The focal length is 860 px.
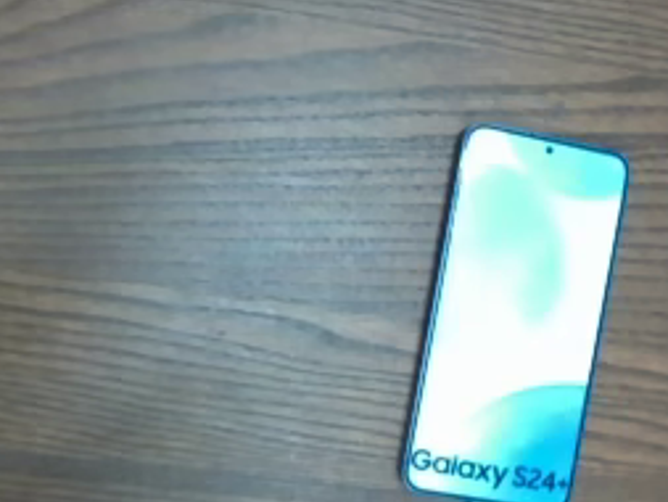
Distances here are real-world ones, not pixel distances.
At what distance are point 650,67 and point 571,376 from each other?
0.467 ft

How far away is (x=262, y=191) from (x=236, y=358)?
0.231 ft

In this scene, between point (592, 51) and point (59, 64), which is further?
point (592, 51)

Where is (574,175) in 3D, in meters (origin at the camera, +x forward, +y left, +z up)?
(0.388, -0.100, 0.031)

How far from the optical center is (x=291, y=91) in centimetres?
36.9

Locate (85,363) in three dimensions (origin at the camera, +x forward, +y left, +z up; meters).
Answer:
(0.340, 0.102, -0.046)

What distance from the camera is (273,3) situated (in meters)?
0.37

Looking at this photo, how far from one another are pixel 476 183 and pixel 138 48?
0.15 meters

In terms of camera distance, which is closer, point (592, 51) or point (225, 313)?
point (225, 313)

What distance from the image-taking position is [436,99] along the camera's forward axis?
38.5 centimetres

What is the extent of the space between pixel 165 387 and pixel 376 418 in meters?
0.09

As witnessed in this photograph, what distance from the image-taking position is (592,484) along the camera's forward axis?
0.39m

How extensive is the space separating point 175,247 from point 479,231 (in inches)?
5.05

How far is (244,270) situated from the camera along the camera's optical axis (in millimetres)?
359

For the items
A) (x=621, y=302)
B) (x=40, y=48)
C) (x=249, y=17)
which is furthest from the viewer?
(x=621, y=302)

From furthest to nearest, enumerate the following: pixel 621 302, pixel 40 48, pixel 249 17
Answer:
1. pixel 621 302
2. pixel 249 17
3. pixel 40 48

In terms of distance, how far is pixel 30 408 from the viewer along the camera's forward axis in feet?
1.09

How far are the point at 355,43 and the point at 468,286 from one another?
11.4cm

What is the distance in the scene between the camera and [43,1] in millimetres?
346

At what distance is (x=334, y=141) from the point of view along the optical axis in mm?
372

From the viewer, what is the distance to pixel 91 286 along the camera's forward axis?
0.34m

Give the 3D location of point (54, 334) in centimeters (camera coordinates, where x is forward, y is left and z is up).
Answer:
(33.7, 11.4, -3.4)
